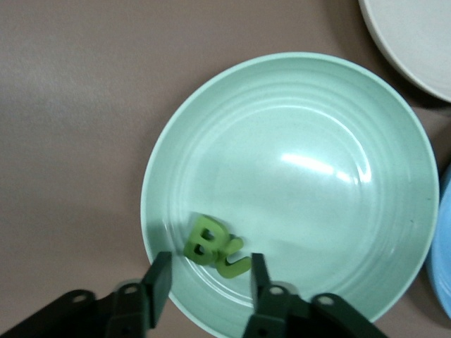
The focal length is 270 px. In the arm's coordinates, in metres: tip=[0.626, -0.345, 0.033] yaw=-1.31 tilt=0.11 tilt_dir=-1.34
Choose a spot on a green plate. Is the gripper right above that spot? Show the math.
Green plate: at (296, 140)
Where the gripper would land: (209, 261)
Offset right in the picture: about 0.064 m
Offset up in the picture: about 0.080 m
Picture right, in the arm's axes = (cos(yaw), sin(yaw)) = (cos(-1.31), sin(-1.31)) = (0.258, -0.966)
Picture up, in the arm's axes = (-sin(yaw), cos(yaw)) = (0.966, 0.258)
Move = offset right * picture right + offset up * picture up = 0.064 * (0.258, -0.966) + 0.080 * (0.966, 0.258) = (0.094, -0.041) m
Goal = tip + move = (0.626, -0.345) + (0.094, -0.041) = (0.720, -0.386) m
Length of the move = sqrt(0.094^2 + (-0.041)^2) = 0.103 m
Lined up (within 0.02 m)? 0.103 >= 0.02, so no
